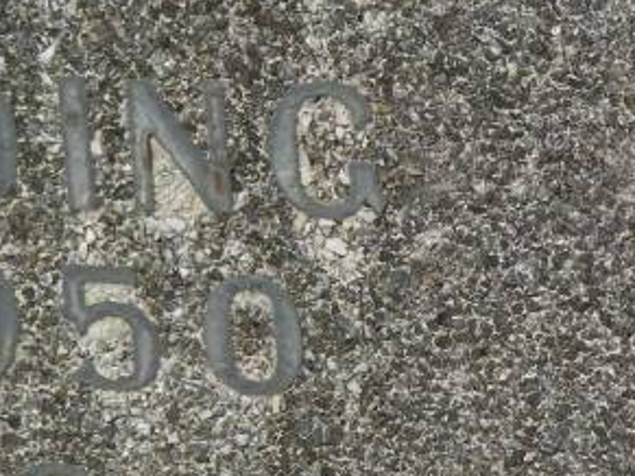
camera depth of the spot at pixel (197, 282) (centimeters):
44.0
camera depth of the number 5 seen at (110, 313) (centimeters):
44.1
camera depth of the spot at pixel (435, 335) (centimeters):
43.8
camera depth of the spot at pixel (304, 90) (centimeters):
43.3
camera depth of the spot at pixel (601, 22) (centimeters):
42.8
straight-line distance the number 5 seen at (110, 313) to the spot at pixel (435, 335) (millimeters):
76
